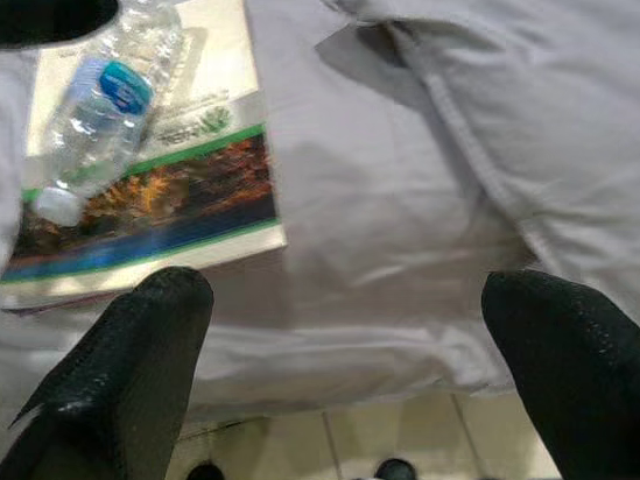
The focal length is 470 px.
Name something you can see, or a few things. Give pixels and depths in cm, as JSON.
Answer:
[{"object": "bottle", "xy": [104, 97], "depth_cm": 32.8}]

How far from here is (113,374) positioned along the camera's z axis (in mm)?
62

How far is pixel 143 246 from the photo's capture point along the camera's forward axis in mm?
318

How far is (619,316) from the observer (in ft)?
0.242

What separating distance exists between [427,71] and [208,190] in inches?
6.53

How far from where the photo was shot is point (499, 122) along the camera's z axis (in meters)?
0.282

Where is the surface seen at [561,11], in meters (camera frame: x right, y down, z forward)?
(0.140, -0.133, 0.277)

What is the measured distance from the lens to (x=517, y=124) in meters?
0.278

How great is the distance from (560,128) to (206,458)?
0.643 metres

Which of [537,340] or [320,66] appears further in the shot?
[320,66]

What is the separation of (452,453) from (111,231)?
53.7 cm

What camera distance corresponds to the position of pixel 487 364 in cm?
41.4

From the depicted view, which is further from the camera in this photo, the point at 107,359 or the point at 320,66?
the point at 320,66

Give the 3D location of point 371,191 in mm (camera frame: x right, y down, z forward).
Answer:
(34, -32, 320)

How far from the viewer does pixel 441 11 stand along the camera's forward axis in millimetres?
287

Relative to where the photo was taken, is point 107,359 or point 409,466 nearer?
point 107,359

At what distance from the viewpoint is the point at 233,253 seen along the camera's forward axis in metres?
0.302

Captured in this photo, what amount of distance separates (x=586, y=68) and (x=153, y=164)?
287 millimetres
